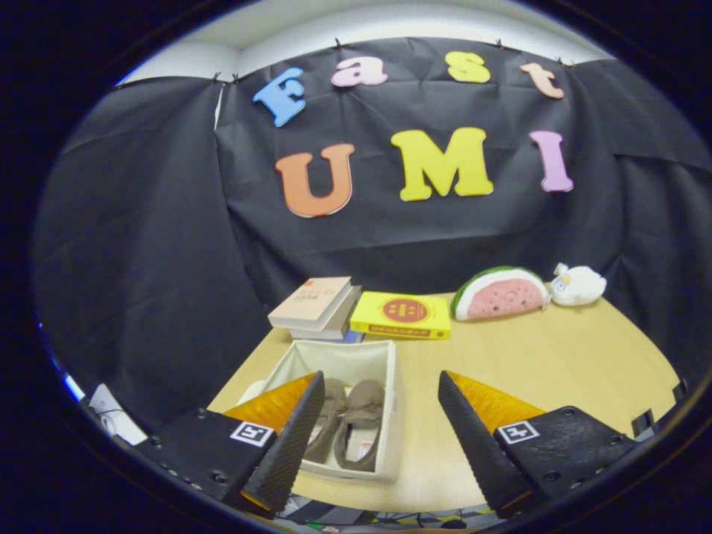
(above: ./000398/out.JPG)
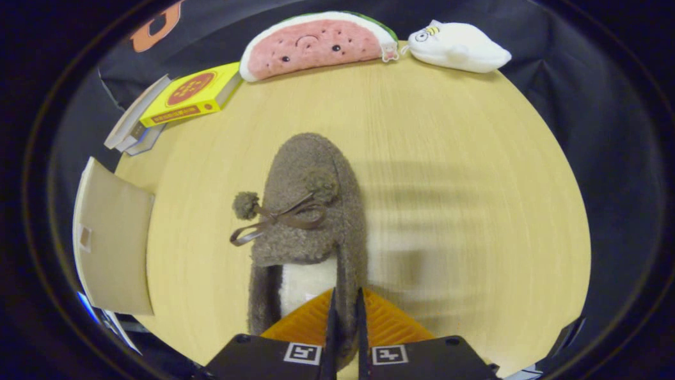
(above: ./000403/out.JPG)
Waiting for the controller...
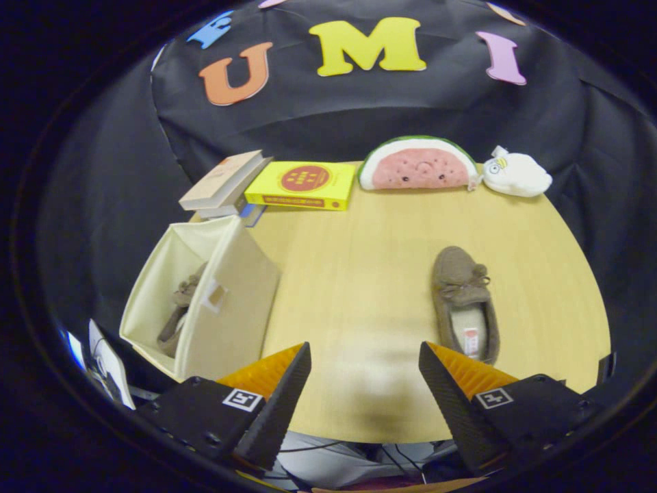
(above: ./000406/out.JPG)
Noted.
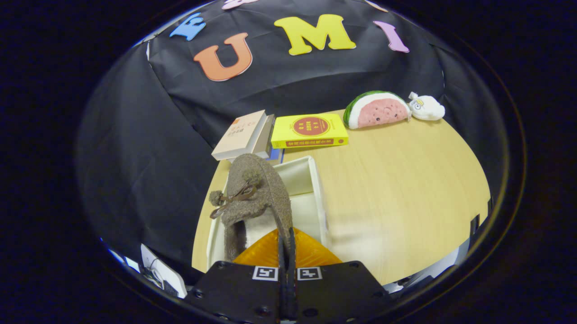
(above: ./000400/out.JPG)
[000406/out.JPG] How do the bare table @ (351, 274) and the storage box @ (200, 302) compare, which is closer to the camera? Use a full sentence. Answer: Between the storage box @ (200, 302) and the bare table @ (351, 274), the nearer to the camera turns out to be the storage box.
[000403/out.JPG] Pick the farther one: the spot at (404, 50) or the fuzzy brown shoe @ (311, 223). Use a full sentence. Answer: In terms of distance to the camera, between the spot at (404, 50) and the fuzzy brown shoe @ (311, 223) the larger belongs to the spot at (404, 50).
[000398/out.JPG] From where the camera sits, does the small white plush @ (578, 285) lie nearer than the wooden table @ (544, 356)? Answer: No.
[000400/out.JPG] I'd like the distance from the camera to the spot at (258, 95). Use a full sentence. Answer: In camera coordinates, the spot at (258, 95) has a depth of 0.700m.
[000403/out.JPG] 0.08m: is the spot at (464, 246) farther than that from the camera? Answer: Yes.
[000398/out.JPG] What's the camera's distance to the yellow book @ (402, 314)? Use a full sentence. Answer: Measured from the camera, the yellow book @ (402, 314) is 0.630m away.
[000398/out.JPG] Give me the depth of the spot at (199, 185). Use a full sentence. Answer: The depth of the spot at (199, 185) is 0.830m.
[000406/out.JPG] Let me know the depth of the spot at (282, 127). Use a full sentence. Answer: The spot at (282, 127) has a depth from the camera of 0.719m.
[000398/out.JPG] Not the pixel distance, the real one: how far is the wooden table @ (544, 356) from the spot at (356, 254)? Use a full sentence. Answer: distance from the wooden table @ (544, 356) to the spot at (356, 254) is roughly 0.781m
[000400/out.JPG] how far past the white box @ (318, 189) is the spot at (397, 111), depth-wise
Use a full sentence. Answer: The camera's distance to the spot at (397, 111) is greater than its distance to the white box @ (318, 189) by 0.213m.
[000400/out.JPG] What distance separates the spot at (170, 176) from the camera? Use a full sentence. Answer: The depth at the spot at (170, 176) is 0.606m.
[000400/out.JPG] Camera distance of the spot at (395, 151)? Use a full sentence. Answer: The spot at (395, 151) sits 0.397m from the camera.
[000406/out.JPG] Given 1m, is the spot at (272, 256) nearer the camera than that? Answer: Yes.
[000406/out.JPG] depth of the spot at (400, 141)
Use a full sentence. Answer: The photo places the spot at (400, 141) at a depth of 0.461m.
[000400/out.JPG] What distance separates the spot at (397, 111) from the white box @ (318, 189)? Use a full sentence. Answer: From the spot at (397, 111) to the white box @ (318, 189) it is 0.522m.
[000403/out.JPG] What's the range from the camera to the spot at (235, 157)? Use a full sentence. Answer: The range from the camera to the spot at (235, 157) is 0.258m.
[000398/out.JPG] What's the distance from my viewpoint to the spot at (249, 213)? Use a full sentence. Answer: The z-distance from the camera to the spot at (249, 213) is 0.966m.
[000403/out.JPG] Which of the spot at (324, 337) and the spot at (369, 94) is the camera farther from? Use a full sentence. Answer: From the camera's viewpoint, the farther of the spot at (324, 337) and the spot at (369, 94) is the spot at (369, 94).
